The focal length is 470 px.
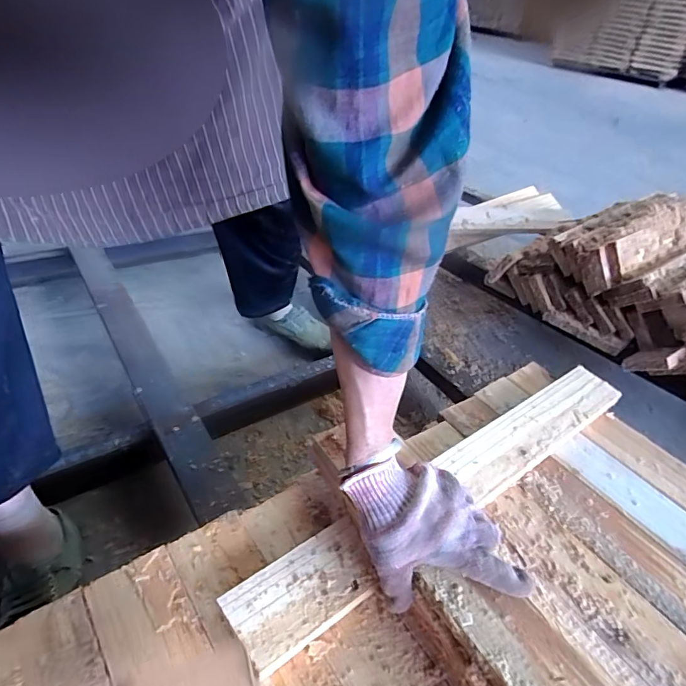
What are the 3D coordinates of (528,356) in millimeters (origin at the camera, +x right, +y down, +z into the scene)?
(421, 32, 1036)

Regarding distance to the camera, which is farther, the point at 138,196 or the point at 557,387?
the point at 557,387

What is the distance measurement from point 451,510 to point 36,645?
351 mm

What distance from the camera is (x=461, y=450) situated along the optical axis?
21.06 inches

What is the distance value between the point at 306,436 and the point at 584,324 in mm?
535

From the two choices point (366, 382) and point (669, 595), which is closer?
point (366, 382)

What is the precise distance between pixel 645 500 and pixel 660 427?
496 mm

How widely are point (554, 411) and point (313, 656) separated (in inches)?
16.61

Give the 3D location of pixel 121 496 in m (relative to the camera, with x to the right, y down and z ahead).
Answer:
(-0.324, 0.226, 0.684)

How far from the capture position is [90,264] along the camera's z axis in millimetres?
1010

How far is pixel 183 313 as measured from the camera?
3.436 feet

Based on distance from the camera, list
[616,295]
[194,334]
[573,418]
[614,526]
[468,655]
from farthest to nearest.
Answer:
[194,334], [616,295], [573,418], [614,526], [468,655]

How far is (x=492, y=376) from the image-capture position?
0.988m

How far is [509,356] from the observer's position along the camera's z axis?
103.6 cm

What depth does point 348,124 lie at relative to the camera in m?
0.241

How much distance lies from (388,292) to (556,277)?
66.6cm

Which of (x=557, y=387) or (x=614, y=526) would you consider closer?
(x=614, y=526)

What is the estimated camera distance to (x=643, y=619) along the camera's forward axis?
0.411 m

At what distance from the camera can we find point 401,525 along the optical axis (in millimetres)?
371

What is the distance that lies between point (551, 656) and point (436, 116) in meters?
0.380

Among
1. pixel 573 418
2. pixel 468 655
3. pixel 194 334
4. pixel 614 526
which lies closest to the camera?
pixel 468 655

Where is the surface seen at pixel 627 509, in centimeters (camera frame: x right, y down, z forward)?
(33.1, 19.5, 51.5)

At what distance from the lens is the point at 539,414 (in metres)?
0.598
